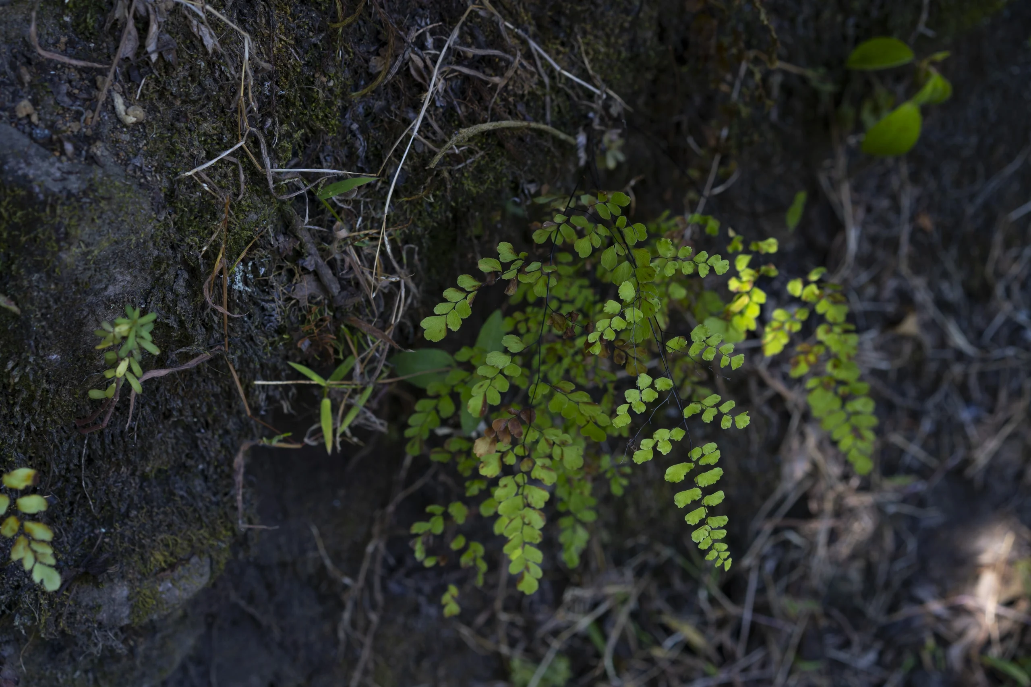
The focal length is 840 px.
Give your best guess for how wide the maidenhair fern at column 605, row 378 is.
1: 37.4 cm
2: 22.8 cm
2
What is the maximum extent of the yellow-green leaf at column 894, row 132?
1: 4.2 cm
2: 7.8 cm
1
For a 4 cm opening, is the broad glossy leaf at column 879, row 54 narrow enough?
1: Yes
2: No
1
